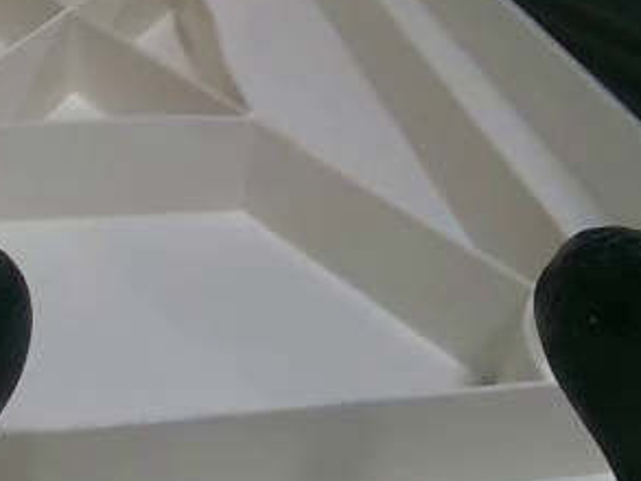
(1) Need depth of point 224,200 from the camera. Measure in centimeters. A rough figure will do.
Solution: 24 cm
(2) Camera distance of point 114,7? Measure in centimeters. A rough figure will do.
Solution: 30 cm
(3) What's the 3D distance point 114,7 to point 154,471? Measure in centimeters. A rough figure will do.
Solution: 19 cm
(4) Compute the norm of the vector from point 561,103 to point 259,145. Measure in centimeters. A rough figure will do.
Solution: 10 cm
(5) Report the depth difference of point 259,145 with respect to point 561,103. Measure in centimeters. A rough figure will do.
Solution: -4 cm
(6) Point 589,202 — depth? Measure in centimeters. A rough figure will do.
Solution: 26 cm
